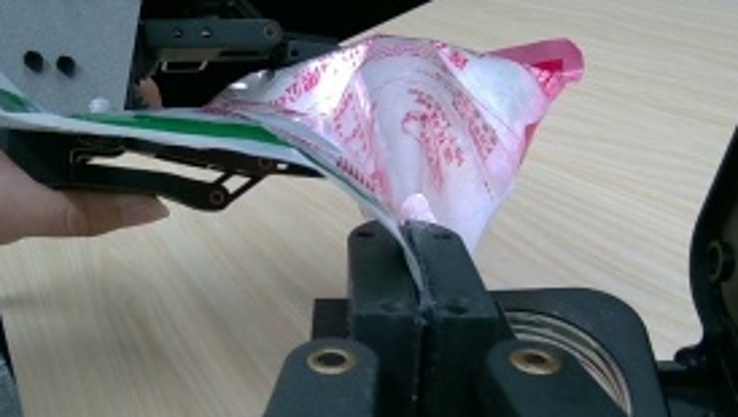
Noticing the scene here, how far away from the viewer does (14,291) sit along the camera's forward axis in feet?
1.20

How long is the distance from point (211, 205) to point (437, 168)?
10.4cm

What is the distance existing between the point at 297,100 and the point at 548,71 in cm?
9.2

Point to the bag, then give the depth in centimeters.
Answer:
[413,122], 15.5 centimeters

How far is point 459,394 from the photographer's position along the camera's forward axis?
0.08 metres

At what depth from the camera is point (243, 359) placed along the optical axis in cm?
28.7

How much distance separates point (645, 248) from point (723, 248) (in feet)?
0.53

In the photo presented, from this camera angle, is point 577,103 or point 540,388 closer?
point 540,388

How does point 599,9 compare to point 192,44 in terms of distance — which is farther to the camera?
point 599,9

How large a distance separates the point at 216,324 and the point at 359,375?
258mm

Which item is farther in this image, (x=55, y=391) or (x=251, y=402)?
(x=55, y=391)

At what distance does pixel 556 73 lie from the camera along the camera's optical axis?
22.0 centimetres

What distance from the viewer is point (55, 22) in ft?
0.46

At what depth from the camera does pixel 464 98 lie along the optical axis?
0.18 meters

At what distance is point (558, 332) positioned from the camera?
0.16 metres

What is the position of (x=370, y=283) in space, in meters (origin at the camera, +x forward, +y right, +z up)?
(0.087, 0.000, -0.011)

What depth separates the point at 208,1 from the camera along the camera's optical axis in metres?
0.21

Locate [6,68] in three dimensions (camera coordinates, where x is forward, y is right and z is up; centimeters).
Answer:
(13.4, -8.4, 3.3)
